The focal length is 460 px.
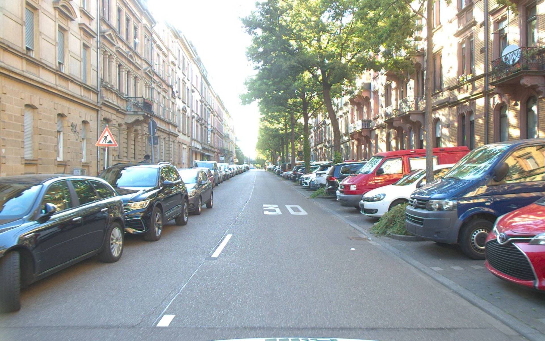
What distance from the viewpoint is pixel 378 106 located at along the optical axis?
42276 mm

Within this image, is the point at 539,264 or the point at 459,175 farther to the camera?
the point at 459,175

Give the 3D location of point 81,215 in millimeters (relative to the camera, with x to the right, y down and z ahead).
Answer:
(-2748, 634, 6436)

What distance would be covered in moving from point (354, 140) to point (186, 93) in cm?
2142

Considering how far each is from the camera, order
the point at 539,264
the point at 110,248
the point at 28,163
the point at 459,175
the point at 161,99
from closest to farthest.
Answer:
1. the point at 539,264
2. the point at 110,248
3. the point at 459,175
4. the point at 28,163
5. the point at 161,99

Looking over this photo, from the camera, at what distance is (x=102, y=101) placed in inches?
1012

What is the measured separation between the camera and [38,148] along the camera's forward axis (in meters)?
18.7

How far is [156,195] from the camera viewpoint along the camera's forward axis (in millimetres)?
9777

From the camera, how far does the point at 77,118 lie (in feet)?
74.5

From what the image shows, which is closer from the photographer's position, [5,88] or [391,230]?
[391,230]

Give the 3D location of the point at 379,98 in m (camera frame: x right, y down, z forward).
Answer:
(9.20, -5.94, 41.18)

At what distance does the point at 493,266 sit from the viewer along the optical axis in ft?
20.1

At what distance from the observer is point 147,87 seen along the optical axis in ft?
119

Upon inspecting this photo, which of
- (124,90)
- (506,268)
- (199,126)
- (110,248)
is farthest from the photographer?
(199,126)

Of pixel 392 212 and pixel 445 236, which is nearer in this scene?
pixel 445 236

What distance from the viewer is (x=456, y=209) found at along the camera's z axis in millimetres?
7710

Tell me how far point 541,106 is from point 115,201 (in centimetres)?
1677

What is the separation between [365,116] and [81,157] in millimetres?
31290

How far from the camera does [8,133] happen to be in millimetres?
16490

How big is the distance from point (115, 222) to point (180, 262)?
53.0 inches

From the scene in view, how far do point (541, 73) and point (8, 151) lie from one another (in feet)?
65.6

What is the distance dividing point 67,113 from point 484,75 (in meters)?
19.9

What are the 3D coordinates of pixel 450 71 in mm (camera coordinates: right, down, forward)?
(9755, -5135, 25713)
